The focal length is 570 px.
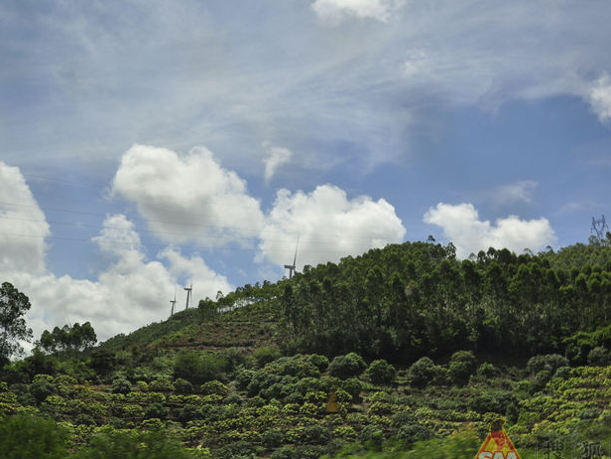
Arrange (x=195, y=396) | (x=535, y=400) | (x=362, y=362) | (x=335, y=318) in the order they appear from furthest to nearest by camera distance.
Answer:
(x=335, y=318) > (x=362, y=362) > (x=195, y=396) > (x=535, y=400)

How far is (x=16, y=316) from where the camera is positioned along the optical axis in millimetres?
47958

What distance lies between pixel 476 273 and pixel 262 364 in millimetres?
22102

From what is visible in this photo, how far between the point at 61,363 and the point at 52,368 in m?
4.21

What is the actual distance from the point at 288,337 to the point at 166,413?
26.5m

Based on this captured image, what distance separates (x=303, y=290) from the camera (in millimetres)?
62161

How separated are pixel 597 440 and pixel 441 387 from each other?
37530 mm

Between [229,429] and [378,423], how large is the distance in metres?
8.21

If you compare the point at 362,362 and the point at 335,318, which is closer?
the point at 362,362

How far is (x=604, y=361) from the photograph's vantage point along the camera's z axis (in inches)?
1561

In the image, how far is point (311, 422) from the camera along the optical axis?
3071 cm

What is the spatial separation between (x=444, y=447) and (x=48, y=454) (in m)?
5.08

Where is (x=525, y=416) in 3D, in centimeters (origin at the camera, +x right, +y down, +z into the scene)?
(1125, 959, 2906)

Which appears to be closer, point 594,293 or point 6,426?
point 6,426

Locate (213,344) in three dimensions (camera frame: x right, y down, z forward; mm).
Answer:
(-10591, 13256, 65314)

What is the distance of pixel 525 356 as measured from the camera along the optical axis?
47337mm

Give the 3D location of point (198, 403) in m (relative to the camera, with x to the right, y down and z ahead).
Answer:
(-7.54, 12.33, 39.99)

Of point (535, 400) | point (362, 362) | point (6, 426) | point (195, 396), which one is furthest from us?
point (362, 362)

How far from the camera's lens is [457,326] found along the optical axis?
52408 mm

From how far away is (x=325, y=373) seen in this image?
48.2m

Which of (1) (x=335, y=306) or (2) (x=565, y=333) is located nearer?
(2) (x=565, y=333)

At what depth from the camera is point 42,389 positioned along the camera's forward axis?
1558 inches

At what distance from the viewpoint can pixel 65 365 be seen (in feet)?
163
